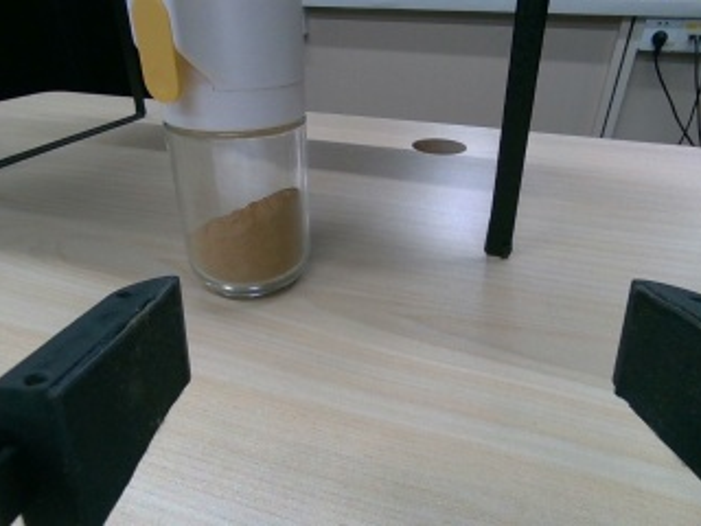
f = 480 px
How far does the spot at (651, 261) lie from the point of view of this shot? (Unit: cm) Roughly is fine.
31 centimetres or so.
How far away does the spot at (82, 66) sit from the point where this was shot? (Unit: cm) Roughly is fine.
Maybe 133 centimetres.
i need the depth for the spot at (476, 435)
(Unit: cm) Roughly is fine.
Estimated at 19 centimetres.
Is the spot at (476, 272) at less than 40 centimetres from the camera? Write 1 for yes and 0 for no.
1
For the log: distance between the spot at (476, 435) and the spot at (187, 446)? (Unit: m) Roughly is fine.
Roughly 0.11 metres.
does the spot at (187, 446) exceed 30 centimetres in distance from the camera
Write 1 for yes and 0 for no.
0
